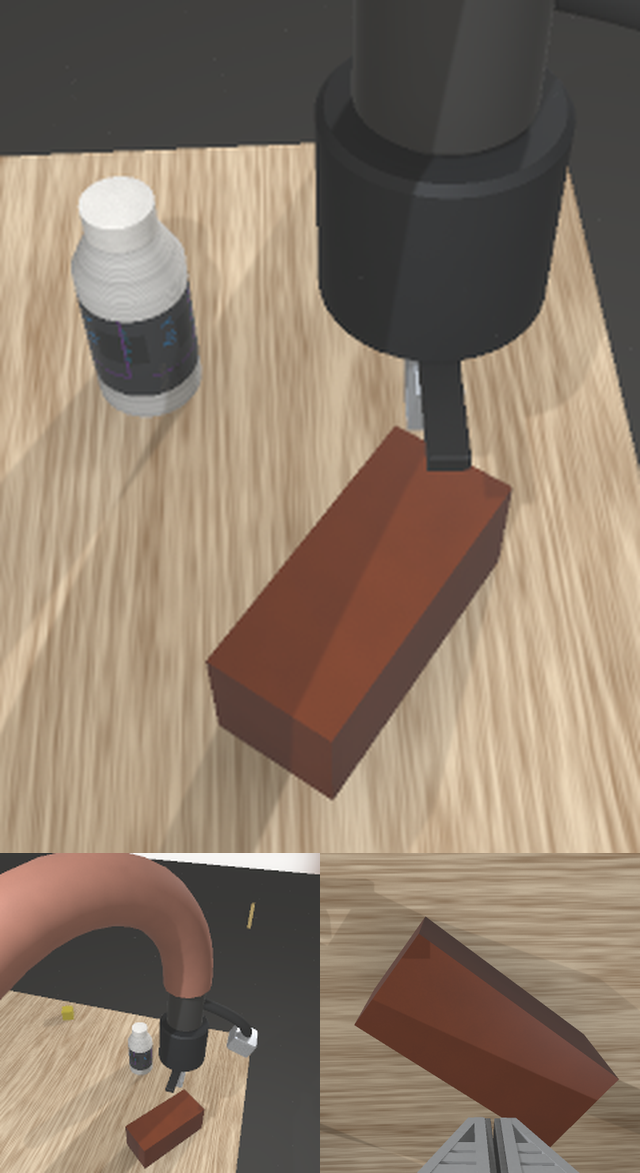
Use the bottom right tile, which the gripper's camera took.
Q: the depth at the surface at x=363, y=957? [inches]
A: 8.8 inches
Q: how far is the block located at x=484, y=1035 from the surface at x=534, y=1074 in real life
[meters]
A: 0.034 meters
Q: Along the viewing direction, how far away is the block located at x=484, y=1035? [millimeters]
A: 188 millimeters
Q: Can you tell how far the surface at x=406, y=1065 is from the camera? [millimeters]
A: 252 millimeters
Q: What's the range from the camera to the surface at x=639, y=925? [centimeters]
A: 23.1 centimeters
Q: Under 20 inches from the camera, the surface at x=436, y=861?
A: yes
